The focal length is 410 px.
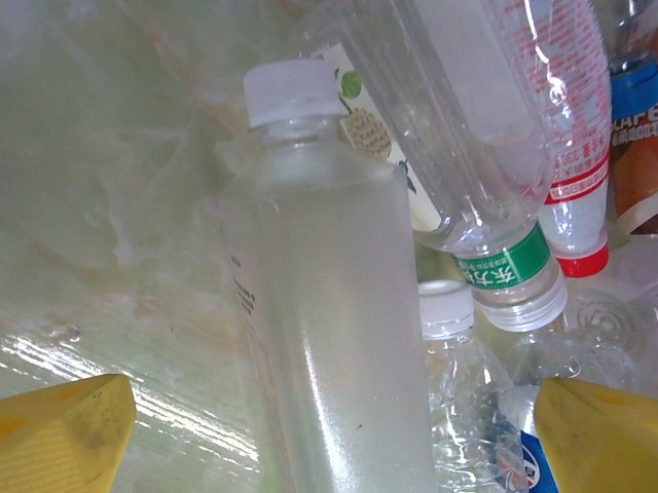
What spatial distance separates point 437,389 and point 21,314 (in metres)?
0.194

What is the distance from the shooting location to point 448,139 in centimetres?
14.1

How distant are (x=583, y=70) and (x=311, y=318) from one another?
0.140 m

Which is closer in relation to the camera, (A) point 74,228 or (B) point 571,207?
(A) point 74,228

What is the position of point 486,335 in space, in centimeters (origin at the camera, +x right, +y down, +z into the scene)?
(9.1, 5.2, 23.2)

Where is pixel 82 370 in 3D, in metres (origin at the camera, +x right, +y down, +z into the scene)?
(-0.090, 0.045, 0.146)

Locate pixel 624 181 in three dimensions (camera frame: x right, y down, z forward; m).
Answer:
(0.172, -0.038, 0.232)

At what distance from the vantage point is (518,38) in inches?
5.68

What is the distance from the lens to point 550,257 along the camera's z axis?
17.7cm

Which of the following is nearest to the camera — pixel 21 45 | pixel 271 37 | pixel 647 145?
pixel 21 45

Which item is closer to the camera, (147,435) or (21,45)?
(21,45)

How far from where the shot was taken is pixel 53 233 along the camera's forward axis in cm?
13.6

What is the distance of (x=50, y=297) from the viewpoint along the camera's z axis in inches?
5.45

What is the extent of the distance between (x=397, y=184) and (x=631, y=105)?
0.157 meters

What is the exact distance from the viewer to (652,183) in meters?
0.218

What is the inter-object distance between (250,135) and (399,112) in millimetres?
59

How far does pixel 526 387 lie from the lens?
0.218 m

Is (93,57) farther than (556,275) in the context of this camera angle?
No

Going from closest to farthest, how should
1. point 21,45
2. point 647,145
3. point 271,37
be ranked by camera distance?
point 21,45
point 271,37
point 647,145

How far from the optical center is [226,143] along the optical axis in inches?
6.09

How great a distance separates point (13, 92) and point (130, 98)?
33 mm

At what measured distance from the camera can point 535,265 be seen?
0.170 meters

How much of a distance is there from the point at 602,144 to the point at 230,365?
0.187m
